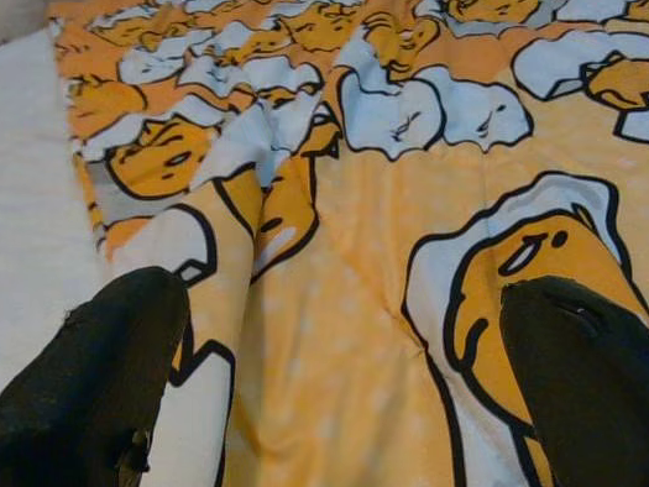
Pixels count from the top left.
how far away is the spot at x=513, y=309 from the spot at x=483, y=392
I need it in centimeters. 14.8
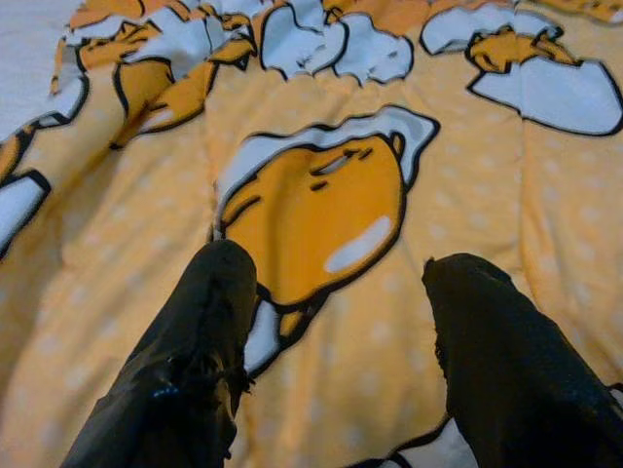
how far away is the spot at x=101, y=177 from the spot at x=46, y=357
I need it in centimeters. 12.5
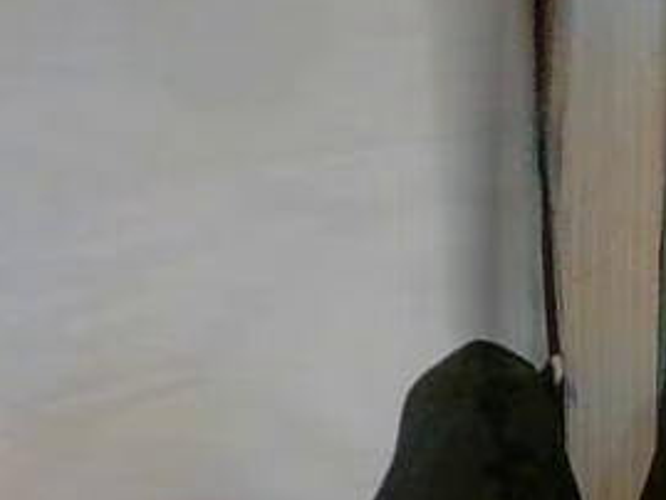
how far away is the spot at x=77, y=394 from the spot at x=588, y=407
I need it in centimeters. 28.1
